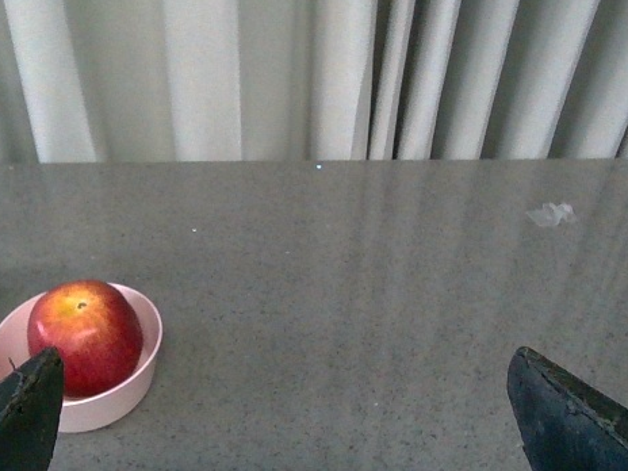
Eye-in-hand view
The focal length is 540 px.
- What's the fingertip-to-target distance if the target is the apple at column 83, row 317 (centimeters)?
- About 27.4 cm
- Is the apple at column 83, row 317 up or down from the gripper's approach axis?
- Down
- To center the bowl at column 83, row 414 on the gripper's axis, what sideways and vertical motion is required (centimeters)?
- Left by 11.0 cm and down by 19.9 cm
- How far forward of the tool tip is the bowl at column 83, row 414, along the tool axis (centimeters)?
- About 16.7 cm
